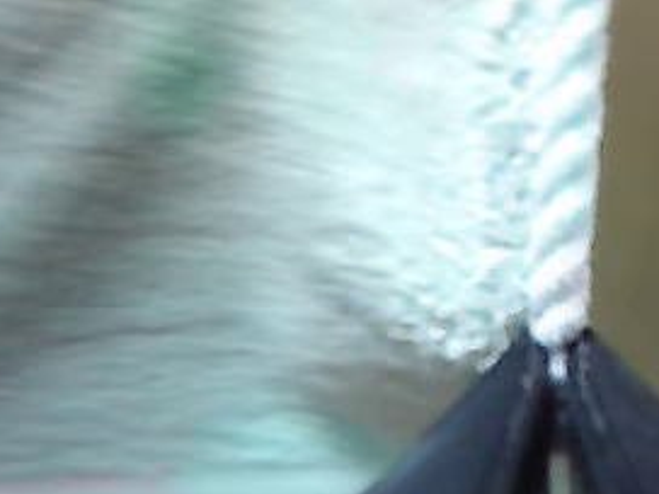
Prompt: Which has the larger distance to the camera, the spot at (371, 403) or the spot at (606, 458)?
Response: the spot at (371, 403)

Prompt: Which has the larger distance to the camera, the spot at (267, 134) or the spot at (633, 468)?
Response: the spot at (267, 134)

Prompt: Give me the direct distance from the spot at (248, 8) to the spot at (371, 403).
Response: approx. 0.092 m

Prompt: Depth of the spot at (248, 8) from the viewer?
Response: approx. 0.247 m

Prompt: What depth would a depth sensor at the camera report for the spot at (39, 354)?
Response: approx. 0.249 m

Prompt: What is the distance between the camera and the spot at (90, 214)?
Response: approx. 0.248 m

Prompt: The spot at (633, 468) from the spot at (606, 458), distance?
Response: approx. 0.004 m

